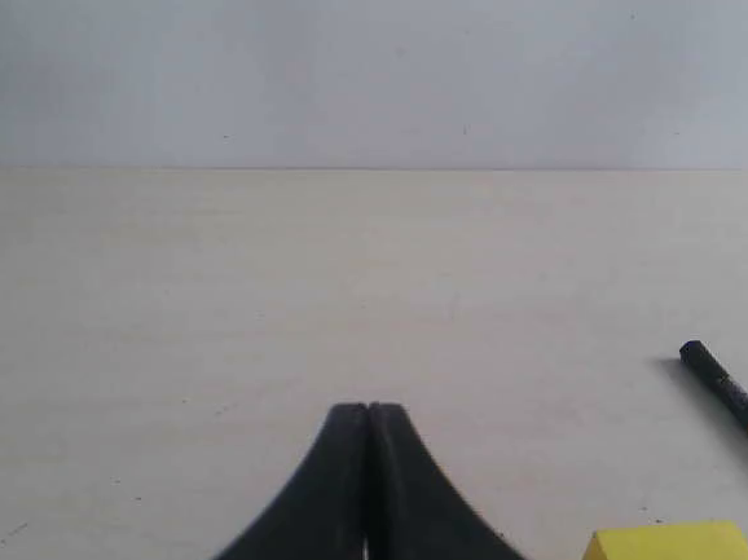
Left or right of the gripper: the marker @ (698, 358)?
Going by the photo, right.
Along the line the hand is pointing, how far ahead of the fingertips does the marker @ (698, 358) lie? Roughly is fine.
Approximately 27 cm.
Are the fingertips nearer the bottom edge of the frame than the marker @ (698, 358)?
Yes.
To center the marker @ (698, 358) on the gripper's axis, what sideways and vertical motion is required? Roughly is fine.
You'd move 21 cm to the right and 12 cm down.
